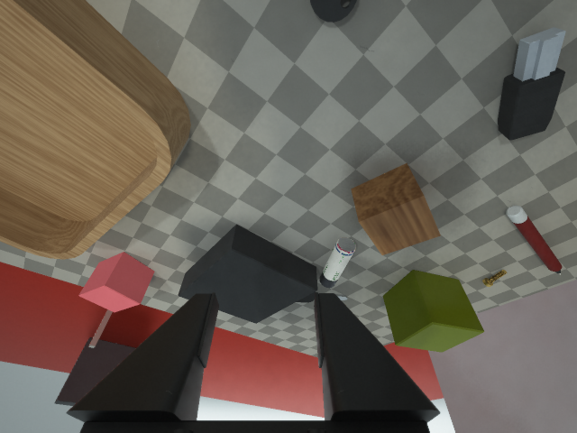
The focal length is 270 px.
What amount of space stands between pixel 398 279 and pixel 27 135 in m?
0.274

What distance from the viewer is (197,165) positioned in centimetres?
15.8

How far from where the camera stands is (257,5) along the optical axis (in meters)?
0.105

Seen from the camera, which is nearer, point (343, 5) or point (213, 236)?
point (343, 5)

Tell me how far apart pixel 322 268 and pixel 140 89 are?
17.8 cm

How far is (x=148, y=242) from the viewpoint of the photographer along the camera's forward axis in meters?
0.209

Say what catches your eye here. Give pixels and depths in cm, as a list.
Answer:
- block [394, 210]: 14.1 cm
- battery [337, 262]: 20.0 cm
- plug [532, 86]: 11.2 cm
- pen [534, 237]: 18.4 cm
- box [250, 276]: 19.8 cm
- cube [118, 282]: 20.4 cm

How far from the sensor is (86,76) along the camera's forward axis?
95 millimetres

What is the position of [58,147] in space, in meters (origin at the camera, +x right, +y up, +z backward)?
(-0.126, 0.038, -0.147)

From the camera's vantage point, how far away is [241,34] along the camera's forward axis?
11.2 centimetres

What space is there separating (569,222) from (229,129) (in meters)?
0.235

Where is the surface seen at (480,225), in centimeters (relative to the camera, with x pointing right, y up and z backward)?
(13.5, -0.6, -18.9)

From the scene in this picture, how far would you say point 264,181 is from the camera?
165 millimetres

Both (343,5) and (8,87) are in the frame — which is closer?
(343,5)

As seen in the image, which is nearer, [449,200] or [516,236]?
[449,200]

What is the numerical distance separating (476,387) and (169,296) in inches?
23.30

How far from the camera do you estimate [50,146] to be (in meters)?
0.147

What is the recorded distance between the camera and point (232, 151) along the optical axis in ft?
0.494
